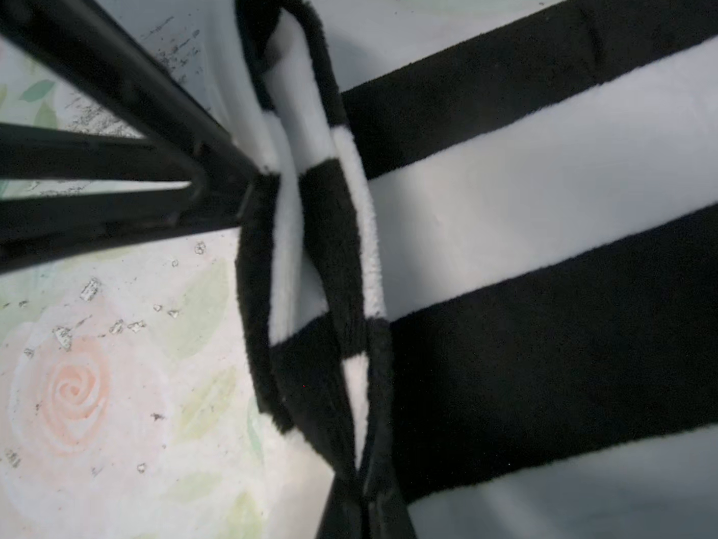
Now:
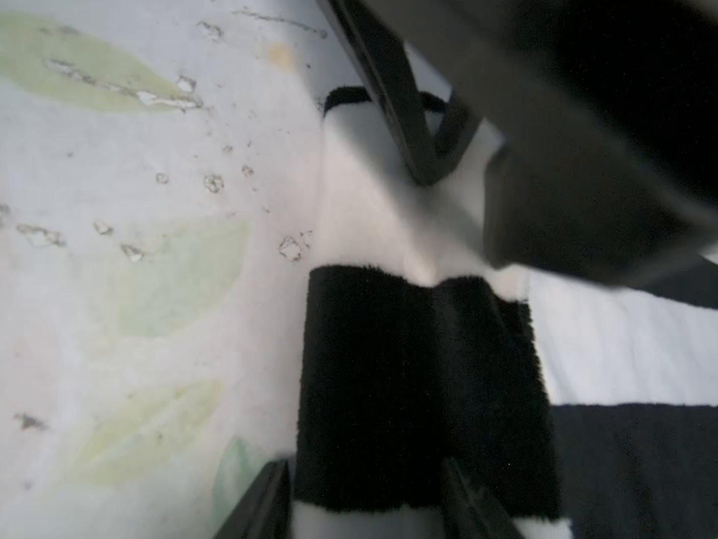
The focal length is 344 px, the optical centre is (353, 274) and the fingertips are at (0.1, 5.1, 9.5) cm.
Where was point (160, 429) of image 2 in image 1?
[211, 403]
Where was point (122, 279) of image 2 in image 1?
[173, 330]
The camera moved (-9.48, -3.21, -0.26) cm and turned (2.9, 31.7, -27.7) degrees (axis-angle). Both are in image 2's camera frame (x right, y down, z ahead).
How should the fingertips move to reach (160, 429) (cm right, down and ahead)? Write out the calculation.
Same point in image 1: (211, 403)
Lens distortion: small
Corrected for the turn = (211, 403) rotated by (-2.9, -31.7, 27.7) degrees = (-226, 311)
Parallax in x = -226 - 160 = -386 px
Pixels from centre = -226 - 353 = -579 px
Depth = (focal length * move right - pixels from centre * move ahead) / parallax = (344 * (-9.48) - (-579) * (-0.26)) / (-386) = (-3261.12 - 150.54) / (-386) = -3411.66 / (-386) = 8.8 cm
Right of the camera ~ -5.0 cm
Down from the camera ~ 3.7 cm
From the fingertips = (right, down, depth) - fingertips = (-5.0, 3.7, 8.8) - (0.1, 5.1, 9.5) = (-5.1, -1.4, -0.7) cm
Would the fingertips close on that exact spot? no
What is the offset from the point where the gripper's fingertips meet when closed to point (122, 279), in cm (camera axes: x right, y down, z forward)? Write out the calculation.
Same point in image 1: (173, 330)
Lens distortion: small
Corrected for the turn = (173, 330) rotated by (-2.9, -31.7, 27.7) degrees = (-239, 168)
Parallax in x = -239 - 122 = -361 px
Pixels from centre = -239 - 353 = -592 px
Depth = (focal length * move right - pixels from centre * move ahead) / parallax = (344 * (-9.48) - (-592) * (-0.26)) / (-361) = (-3261.12 - 153.92) / (-361) = -3415.04 / (-361) = 9.5 cm
Right of the camera = (x - centre x) * depth / focal length = (122 - 353) * 9.5 / 344 = -6.4 cm
Down from the camera = (y - centre y) * depth / focal length = (279 - 274) * 9.5 / 344 = 0.1 cm
From the fingertips = (right, down, depth) - fingertips = (-6.4, 0.1, 9.5) - (0.1, 5.1, 9.5) = (-6.5, -5.0, 0.0) cm
Would the fingertips close on that exact spot? no
